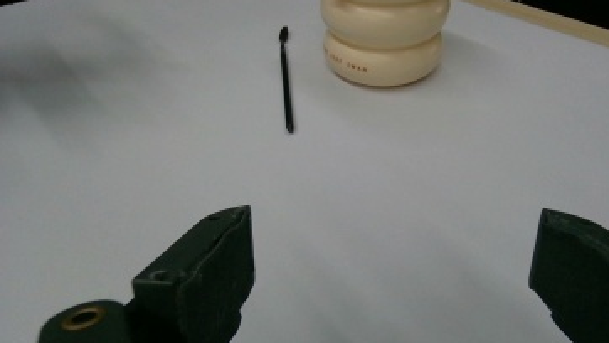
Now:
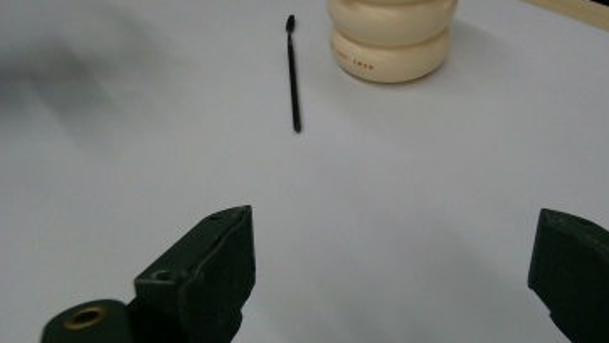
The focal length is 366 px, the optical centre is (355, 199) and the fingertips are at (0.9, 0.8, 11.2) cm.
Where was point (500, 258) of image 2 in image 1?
[498, 262]
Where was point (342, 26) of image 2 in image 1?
[336, 29]
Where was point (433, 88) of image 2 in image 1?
[426, 92]
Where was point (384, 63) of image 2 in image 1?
[377, 65]
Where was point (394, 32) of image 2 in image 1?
[388, 34]
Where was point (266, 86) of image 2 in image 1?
[259, 91]
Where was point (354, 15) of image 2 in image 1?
[347, 17]
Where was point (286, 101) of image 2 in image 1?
[279, 104]
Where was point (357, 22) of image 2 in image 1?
[351, 24]
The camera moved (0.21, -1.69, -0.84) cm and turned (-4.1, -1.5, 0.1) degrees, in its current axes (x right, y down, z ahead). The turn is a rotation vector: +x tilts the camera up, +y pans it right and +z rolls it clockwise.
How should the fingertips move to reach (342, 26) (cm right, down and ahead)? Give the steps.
Match in image 1: (336, 29)
Lens distortion: small
With the camera's turn undone = (336, 29) rotated by (4.1, 1.5, -0.1) degrees = (345, -4)
Shift in y = -4 - 26 = -30 px
Pixels from centre = -4 - 199 = -203 px
Depth = (focal length * move down - pixels from centre * move ahead) / shift = (366 * (-1.69) - (-203) * (-0.84)) / (-30) = (-618.54 - 170.52) / (-30) = -789.06 / (-30) = 26.3 cm
Right of the camera = (x - centre x) * depth / focal length = (342 - 355) * 26.3 / 366 = -0.9 cm
Down from the camera = (y - centre y) * depth / focal length = (26 - 199) * 26.3 / 366 = -12.4 cm
From the fingertips = (right, down, depth) - fingertips = (-0.9, -12.4, 26.3) - (0.9, 0.8, 11.2) = (-1.8, -13.2, 15.1) cm
Would closing now pinch that exact spot? no
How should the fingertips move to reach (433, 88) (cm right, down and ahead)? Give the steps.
Match in image 1: (426, 92)
Lens distortion: small
With the camera's turn undone = (426, 92) rotated by (4.1, 1.5, -0.1) degrees = (438, 62)
Shift in y = 62 - 88 = -26 px
Pixels from centre = 62 - 199 = -137 px
Depth = (focal length * move down - pixels from centre * move ahead) / shift = (366 * (-1.69) - (-137) * (-0.84)) / (-26) = (-618.54 - 115.08) / (-26) = -733.62 / (-26) = 28.2 cm
Right of the camera = (x - centre x) * depth / focal length = (433 - 355) * 28.2 / 366 = 6.0 cm
Down from the camera = (y - centre y) * depth / focal length = (88 - 199) * 28.2 / 366 = -8.6 cm
From the fingertips = (right, down, depth) - fingertips = (6.0, -8.6, 28.2) - (0.9, 0.8, 11.2) = (5.1, -9.4, 17.0) cm
Would closing now pinch that exact spot? no
